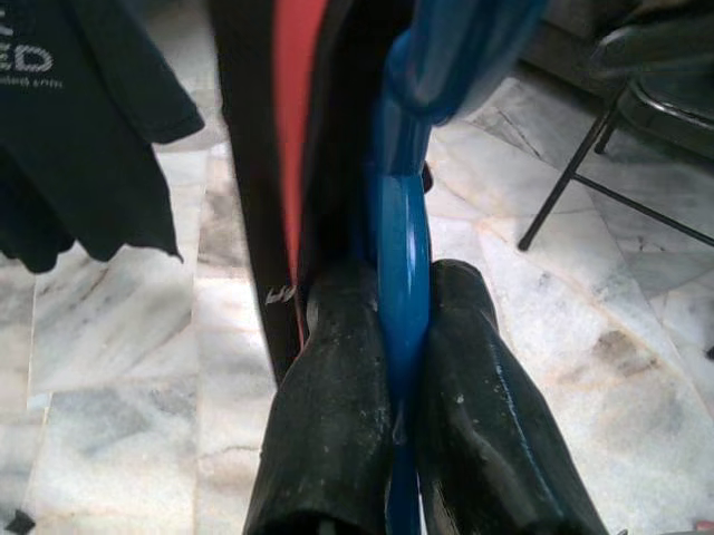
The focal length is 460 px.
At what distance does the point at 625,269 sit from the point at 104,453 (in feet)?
3.604

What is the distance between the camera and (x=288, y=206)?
0.097 meters

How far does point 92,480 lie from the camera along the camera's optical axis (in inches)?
29.08

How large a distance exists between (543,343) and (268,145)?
3.006ft

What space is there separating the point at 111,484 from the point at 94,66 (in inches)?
25.06

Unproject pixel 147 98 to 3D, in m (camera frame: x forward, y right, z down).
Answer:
(0.517, -0.247, -0.194)

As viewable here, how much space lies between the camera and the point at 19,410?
2.627 feet

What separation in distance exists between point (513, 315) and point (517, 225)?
0.250 meters

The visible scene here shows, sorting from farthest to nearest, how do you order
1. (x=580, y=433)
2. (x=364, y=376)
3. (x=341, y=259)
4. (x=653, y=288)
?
1. (x=653, y=288)
2. (x=580, y=433)
3. (x=341, y=259)
4. (x=364, y=376)

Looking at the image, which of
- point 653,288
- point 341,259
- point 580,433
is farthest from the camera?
point 653,288

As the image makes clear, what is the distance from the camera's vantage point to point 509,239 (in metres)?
1.057

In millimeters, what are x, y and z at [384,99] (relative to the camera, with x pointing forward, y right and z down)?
(68, 3, -25)

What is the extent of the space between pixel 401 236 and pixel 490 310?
21mm

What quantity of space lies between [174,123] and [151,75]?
0.198 feet

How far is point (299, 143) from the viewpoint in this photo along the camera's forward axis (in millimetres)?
86

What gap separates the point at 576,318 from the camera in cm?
93.8

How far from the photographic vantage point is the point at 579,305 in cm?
95.6

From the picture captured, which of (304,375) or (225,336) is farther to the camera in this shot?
(225,336)

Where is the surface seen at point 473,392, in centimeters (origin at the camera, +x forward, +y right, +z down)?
(6.0, 1.5, 1.7)

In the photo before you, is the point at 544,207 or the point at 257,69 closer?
the point at 257,69

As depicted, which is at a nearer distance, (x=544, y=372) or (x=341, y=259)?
(x=341, y=259)

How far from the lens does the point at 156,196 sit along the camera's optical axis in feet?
2.200

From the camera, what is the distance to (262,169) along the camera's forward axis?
0.092 meters
